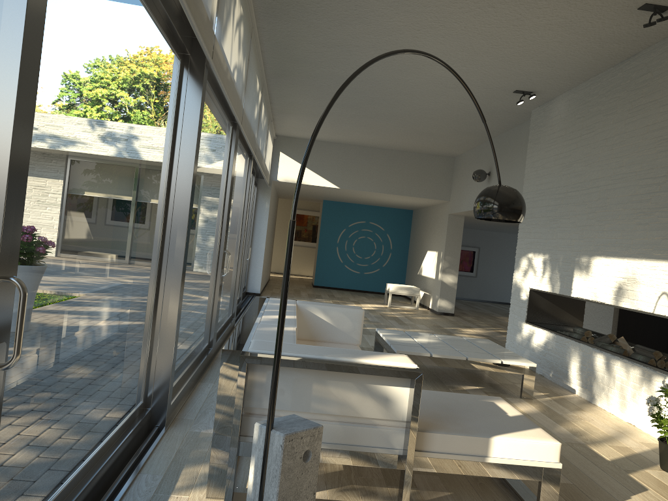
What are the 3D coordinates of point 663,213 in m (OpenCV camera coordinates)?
(2.49, -0.22, 4.37)

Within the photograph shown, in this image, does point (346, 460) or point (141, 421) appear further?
point (141, 421)

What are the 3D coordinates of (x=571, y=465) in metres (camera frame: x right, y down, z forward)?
(1.40, 1.31, 3.40)

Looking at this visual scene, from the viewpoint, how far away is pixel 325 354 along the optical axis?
8.34 feet

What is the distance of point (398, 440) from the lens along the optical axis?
2528 mm

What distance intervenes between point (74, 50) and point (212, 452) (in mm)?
1658

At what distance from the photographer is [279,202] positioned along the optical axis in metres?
18.2

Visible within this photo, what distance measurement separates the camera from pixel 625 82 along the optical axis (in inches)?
200

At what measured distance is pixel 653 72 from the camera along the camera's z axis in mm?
4692

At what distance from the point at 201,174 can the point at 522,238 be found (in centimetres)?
453

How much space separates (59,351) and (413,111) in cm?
667

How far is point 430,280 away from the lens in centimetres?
1202

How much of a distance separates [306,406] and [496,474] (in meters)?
0.90

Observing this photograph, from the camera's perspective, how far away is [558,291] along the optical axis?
5.92m

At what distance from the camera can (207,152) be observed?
3896mm

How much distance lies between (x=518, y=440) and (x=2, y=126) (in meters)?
2.31

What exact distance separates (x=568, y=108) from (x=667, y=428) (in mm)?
3762

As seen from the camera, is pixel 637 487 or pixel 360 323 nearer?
pixel 637 487

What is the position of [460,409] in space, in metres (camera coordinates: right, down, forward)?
(0.64, 0.85, 2.94)

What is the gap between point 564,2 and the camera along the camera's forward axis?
416cm

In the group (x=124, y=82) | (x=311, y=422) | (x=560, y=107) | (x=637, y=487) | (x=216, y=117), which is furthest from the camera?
(x=560, y=107)

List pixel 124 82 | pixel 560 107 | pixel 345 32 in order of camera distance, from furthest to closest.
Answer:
pixel 560 107, pixel 345 32, pixel 124 82
